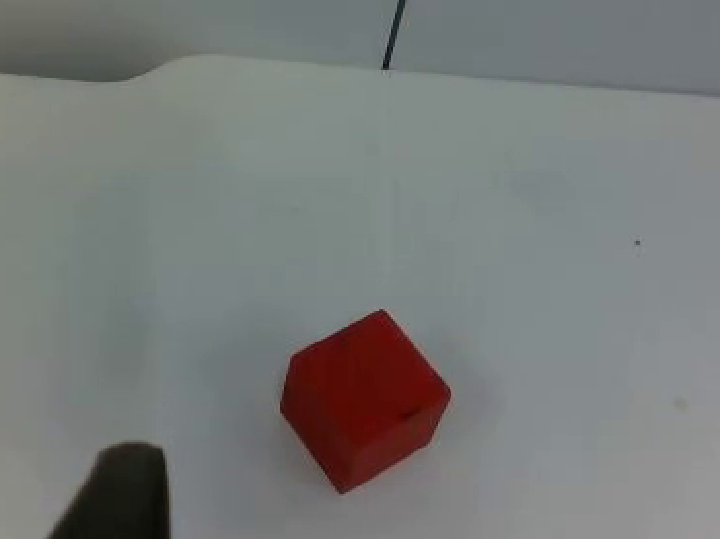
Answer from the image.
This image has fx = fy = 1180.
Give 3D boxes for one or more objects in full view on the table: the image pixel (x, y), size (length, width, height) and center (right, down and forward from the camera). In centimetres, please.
red cube: [360, 397]; [5.2, 5.2, 5.2]; [-0.1, 6.3, 53.1] cm

